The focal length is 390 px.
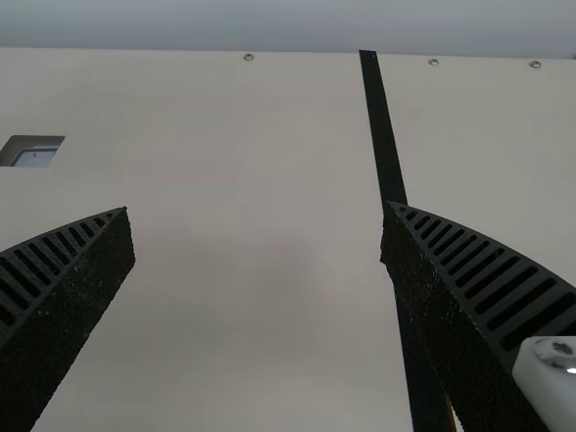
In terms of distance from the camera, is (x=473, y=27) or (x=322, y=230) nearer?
(x=322, y=230)

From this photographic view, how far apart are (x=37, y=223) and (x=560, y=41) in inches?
27.96

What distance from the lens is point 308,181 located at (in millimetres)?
384

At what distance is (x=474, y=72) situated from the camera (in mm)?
510

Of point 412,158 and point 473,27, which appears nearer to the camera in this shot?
point 412,158

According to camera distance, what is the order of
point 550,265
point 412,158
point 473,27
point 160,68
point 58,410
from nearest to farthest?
point 58,410, point 550,265, point 412,158, point 160,68, point 473,27

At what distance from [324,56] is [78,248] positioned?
0.50m

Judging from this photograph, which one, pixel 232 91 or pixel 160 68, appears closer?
pixel 232 91

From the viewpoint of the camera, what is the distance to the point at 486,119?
450 millimetres

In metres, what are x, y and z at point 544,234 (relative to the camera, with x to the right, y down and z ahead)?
(0.231, 0.017, 0.347)

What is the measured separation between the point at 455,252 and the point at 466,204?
30.5cm

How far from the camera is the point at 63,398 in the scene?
255 millimetres

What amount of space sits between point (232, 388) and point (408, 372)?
0.12 m

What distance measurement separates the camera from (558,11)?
532 millimetres

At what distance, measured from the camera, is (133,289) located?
30.7 cm

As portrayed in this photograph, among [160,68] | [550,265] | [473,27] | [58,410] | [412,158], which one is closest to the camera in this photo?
[58,410]

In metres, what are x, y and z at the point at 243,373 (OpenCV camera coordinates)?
(-0.031, 0.111, 0.267)

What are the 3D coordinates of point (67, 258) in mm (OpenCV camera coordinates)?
(-54, 10, 92)

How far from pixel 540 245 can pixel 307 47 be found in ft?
1.38

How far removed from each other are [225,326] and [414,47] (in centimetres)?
50.2

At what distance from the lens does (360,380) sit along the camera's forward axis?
0.27 metres

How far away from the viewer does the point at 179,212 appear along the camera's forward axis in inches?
14.13

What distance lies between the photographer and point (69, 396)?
0.840 feet
